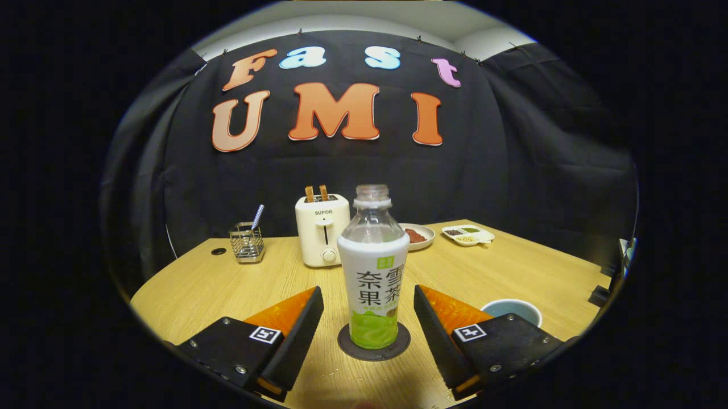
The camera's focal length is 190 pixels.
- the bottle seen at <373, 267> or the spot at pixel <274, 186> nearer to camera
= bottle seen at <373, 267>
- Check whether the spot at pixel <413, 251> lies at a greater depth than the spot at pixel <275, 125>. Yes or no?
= No
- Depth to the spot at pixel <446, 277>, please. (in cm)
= 30.0
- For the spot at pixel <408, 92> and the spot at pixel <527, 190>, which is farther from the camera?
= spot at pixel <527, 190>
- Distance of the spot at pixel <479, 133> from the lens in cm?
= 74.2
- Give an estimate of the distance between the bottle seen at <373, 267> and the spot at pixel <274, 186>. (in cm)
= 58.8
